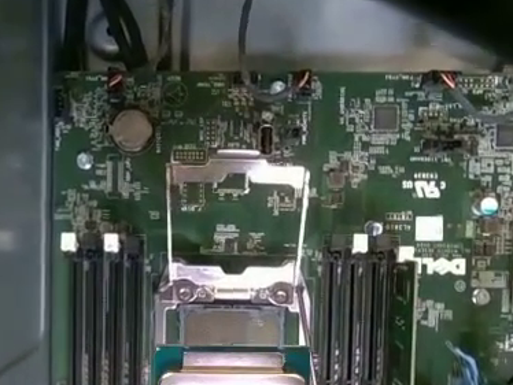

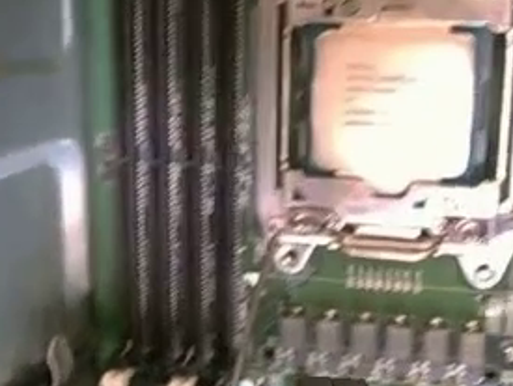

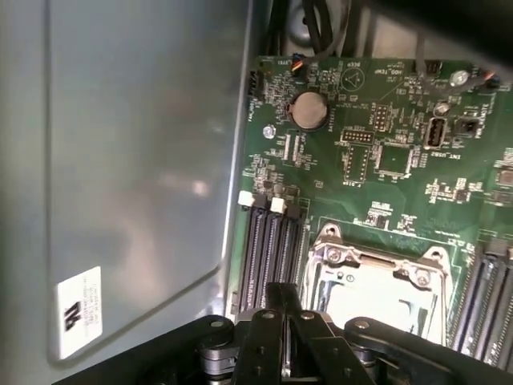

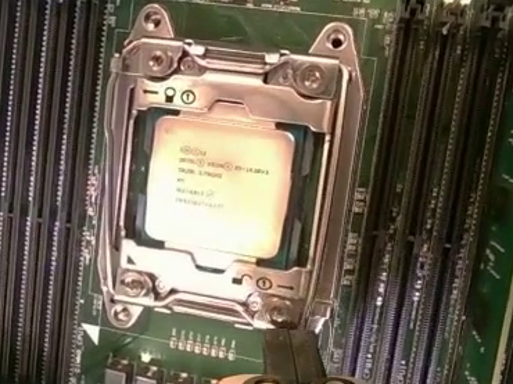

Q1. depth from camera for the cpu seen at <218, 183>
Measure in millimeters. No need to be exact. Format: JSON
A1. {"result_mm": 160}

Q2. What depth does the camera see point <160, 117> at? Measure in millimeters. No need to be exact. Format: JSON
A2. {"result_mm": 161}

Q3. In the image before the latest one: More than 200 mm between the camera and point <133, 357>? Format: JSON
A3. {"result": false}

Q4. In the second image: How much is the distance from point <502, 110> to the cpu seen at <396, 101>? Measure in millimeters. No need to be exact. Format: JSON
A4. {"result_mm": 28}

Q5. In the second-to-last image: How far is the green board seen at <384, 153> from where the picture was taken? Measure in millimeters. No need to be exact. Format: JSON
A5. {"result_mm": 167}

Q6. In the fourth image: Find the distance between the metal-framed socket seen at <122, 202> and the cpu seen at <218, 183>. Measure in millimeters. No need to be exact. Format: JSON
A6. {"result_mm": 31}

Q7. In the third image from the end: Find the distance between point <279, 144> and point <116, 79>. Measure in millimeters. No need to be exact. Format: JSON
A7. {"result_mm": 52}

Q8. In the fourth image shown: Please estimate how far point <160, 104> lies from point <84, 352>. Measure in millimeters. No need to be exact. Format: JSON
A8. {"result_mm": 87}

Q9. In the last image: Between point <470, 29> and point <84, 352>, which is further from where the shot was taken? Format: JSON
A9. {"result": "point <84, 352>"}

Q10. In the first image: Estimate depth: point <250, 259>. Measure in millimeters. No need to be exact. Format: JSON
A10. {"result_mm": 266}

